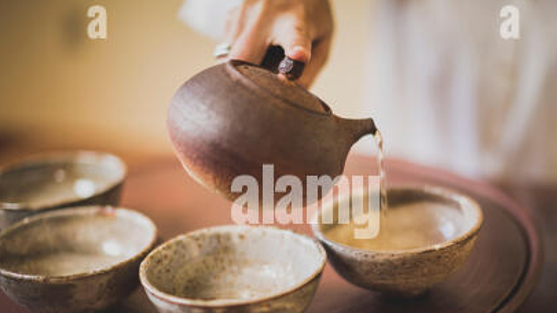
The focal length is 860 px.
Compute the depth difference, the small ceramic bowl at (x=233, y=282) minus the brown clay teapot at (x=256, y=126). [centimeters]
10.2
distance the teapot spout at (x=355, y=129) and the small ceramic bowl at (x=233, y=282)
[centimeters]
13.7
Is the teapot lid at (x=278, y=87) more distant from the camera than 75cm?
No
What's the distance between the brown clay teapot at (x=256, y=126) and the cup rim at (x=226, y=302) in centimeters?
9.5
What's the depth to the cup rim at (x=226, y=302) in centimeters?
45.3
